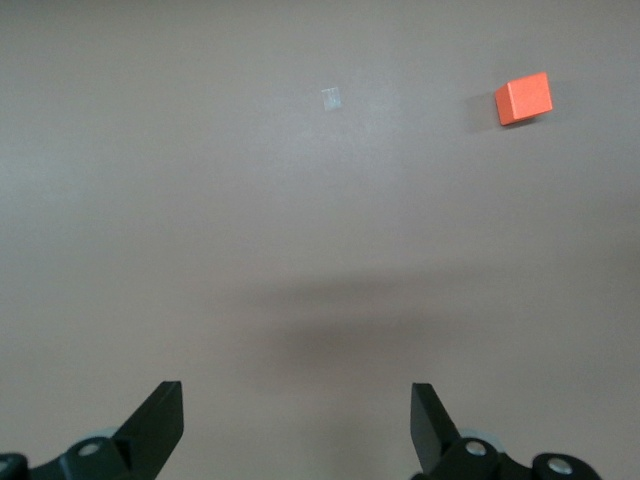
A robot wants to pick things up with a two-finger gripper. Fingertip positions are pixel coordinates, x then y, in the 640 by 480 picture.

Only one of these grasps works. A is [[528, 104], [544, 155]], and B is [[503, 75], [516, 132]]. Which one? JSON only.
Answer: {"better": "B", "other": "finger_hits_object"}

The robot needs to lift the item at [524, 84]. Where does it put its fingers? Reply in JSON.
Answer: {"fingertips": [[516, 73], [527, 127]]}

